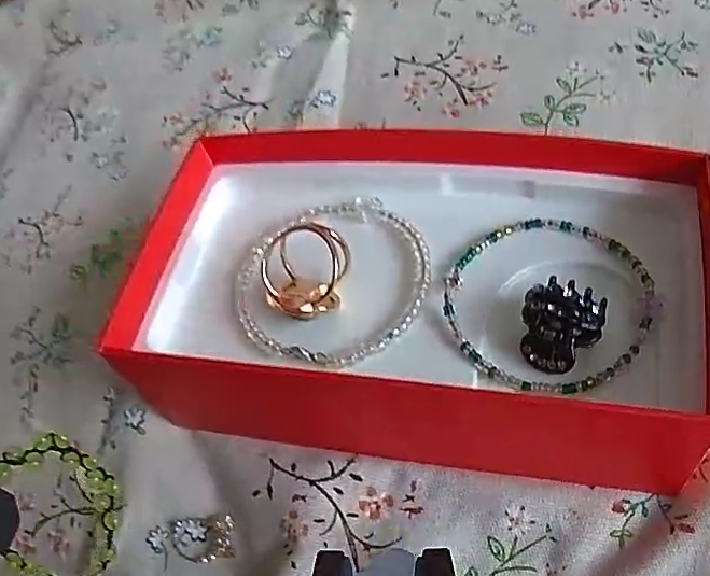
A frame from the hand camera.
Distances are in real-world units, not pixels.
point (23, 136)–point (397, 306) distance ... 0.314m
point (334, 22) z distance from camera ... 0.348m
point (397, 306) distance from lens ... 0.206m
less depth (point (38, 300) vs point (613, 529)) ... point (613, 529)
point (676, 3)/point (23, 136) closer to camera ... point (676, 3)
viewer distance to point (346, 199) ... 0.234m
